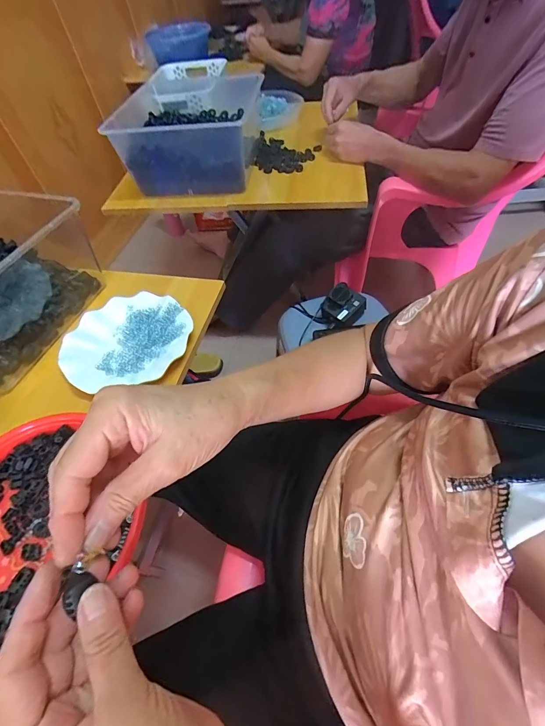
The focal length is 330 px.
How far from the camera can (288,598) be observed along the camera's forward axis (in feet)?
1.161

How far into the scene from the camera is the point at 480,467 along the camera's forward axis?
0.673 ft

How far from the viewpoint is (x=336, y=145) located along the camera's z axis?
0.782 metres

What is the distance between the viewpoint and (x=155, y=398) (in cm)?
19.7

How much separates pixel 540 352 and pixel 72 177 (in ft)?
5.343

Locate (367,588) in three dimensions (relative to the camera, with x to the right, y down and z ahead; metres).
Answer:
(0.073, 0.172, 0.254)

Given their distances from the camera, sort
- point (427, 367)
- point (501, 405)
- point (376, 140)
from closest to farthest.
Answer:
point (501, 405) → point (427, 367) → point (376, 140)

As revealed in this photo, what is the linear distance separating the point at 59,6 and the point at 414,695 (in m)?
1.827

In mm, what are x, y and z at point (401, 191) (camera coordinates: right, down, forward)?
(271, -359, 698)

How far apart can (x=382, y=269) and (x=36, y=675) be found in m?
1.006

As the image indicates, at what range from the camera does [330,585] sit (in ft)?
0.936

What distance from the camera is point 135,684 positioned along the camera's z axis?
153 mm

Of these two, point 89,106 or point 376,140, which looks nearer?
point 376,140

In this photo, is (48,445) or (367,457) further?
(48,445)

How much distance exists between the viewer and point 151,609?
0.668 m

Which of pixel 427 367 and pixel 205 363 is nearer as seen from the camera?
pixel 427 367

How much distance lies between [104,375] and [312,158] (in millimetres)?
707

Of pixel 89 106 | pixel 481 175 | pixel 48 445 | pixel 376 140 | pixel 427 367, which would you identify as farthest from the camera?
pixel 89 106

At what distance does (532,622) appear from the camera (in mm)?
169

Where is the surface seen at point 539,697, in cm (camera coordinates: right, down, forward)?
(12.1, 15.2, 15.2)

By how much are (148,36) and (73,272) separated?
1500mm

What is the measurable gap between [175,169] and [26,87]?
771mm

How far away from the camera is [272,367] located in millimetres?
264
